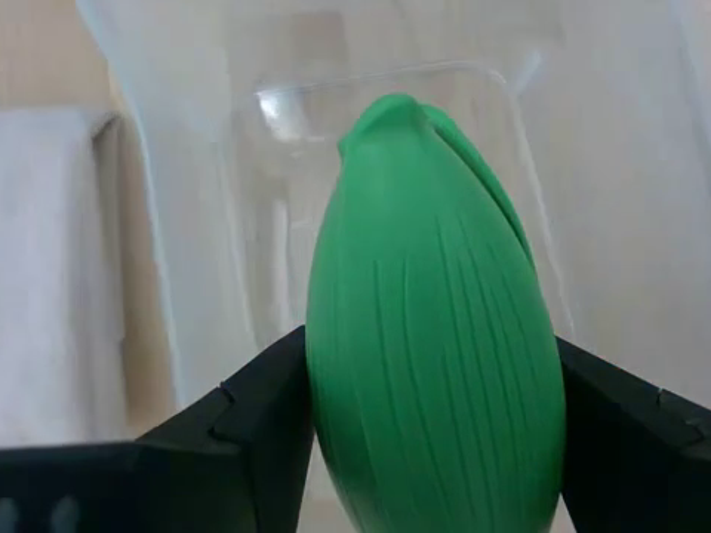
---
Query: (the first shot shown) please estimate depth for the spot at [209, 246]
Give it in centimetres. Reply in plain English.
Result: Approximately 18.3 cm.
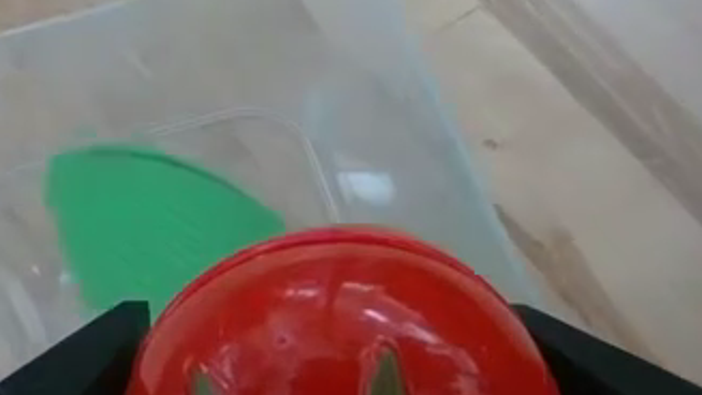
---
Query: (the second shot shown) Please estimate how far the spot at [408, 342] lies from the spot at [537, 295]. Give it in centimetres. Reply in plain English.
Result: Just about 13.4 cm.
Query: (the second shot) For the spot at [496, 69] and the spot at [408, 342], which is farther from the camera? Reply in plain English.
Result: The spot at [496, 69], by depth.
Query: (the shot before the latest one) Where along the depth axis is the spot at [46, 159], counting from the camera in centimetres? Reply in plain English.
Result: Roughly 16.4 cm from the viewpoint.
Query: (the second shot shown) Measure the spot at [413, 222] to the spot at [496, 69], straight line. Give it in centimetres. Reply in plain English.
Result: They're about 6.0 cm apart.
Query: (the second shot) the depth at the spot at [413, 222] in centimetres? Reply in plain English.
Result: The depth is 20.3 cm.
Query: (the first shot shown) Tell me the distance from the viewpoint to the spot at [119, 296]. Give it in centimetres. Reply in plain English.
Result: I'd say 17.9 cm.
